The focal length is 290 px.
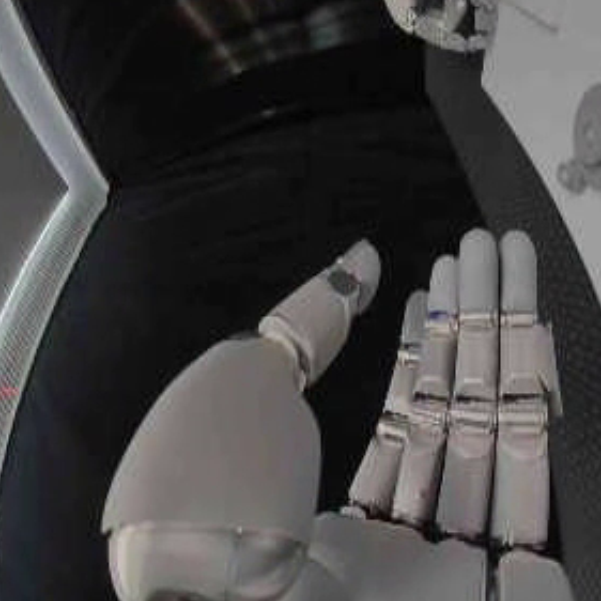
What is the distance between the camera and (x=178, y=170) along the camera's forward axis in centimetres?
145.6

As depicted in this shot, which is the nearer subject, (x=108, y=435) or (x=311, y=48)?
(x=108, y=435)

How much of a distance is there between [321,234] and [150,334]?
2.006ft

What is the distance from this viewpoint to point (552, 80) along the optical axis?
17.1 cm

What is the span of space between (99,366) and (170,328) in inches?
13.02

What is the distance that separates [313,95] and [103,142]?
1107 millimetres

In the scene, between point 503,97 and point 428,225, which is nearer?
point 503,97

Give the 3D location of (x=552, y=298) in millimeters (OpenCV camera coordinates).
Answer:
(255, -10, 225)

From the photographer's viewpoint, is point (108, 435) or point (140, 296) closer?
point (108, 435)

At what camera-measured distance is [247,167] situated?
123.4 cm

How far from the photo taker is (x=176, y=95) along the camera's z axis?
1.232 m

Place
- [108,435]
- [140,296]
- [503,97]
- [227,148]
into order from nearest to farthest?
[503,97] < [108,435] < [140,296] < [227,148]

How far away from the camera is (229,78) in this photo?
1.201 m

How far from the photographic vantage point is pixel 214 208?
1.146 meters

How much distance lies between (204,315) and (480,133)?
786mm

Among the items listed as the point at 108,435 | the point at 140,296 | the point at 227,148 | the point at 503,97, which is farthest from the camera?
the point at 227,148

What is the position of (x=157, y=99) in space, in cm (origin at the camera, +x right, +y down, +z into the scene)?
(-70.5, -79.1, 122.7)

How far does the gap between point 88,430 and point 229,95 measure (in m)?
1.253

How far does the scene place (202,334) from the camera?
828mm

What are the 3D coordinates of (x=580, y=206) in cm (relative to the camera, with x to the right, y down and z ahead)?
(22.7, -7.2, 16.5)

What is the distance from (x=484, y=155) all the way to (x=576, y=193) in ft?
0.791

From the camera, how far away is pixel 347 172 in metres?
1.015

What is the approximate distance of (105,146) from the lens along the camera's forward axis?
1.330 m
